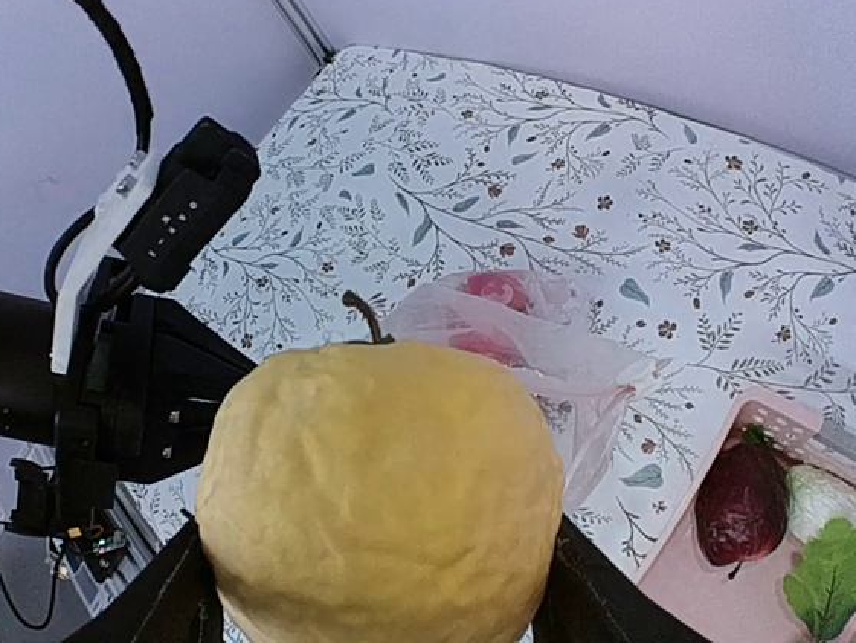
gap between jaw tips and the pink basket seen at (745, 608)?
Right now, the pink basket is 37.0 cm from the gripper tips.
Is the yellow round fruit less than 4.6 cm from where the fingers end? Reply YES or NO.
YES
